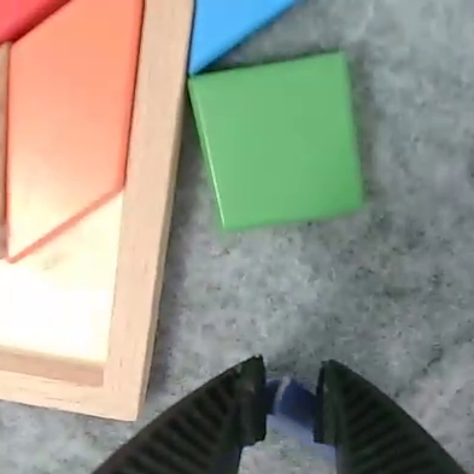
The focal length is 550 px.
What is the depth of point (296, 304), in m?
0.149
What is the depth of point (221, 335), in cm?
15.2
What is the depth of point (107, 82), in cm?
11.9
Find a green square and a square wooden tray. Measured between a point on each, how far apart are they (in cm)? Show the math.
Green square: at (275, 126), depth ≈ 12.4 cm
Square wooden tray: at (51, 331), depth ≈ 14.8 cm
Gap across the image ≈ 7.8 cm
Depth gap = 14.8 - 12.4 = 2.4 cm
Distance = sqrt(gap across the image^2 + depth gap^2) = sqrt(7.8^2 + 2.4^2) = 8.2 cm
